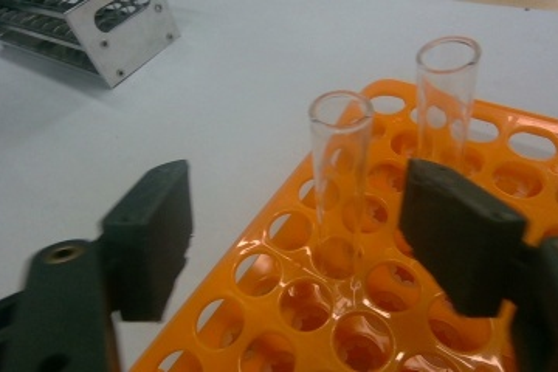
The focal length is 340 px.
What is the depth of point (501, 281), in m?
0.07
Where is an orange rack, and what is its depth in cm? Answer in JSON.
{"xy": [272, 318], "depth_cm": 12.0}
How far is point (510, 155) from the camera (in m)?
0.14
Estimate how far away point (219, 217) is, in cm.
21.1
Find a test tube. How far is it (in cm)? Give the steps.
Position in the image: (450, 56)
Opposite edges: (417, 97), (471, 105)
Apparent size = √((471 - 417)² + (105 - 97)²) = 55 px
Real size ≈ 1.4 cm
Depth = focal length × real size / apparent size = 340 × 1.4 / 55 = 8.7 cm
